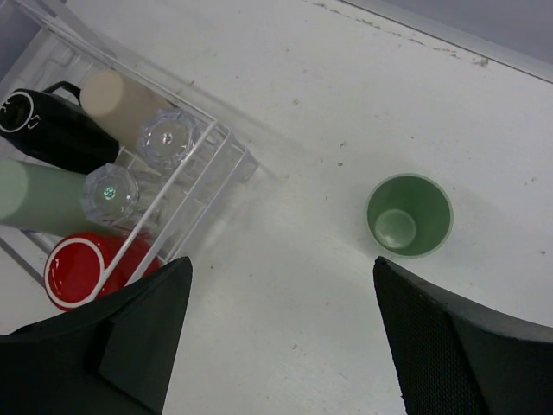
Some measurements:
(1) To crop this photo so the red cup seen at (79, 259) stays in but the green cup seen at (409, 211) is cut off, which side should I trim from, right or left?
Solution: right
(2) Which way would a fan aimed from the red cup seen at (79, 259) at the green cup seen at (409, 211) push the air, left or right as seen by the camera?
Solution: right
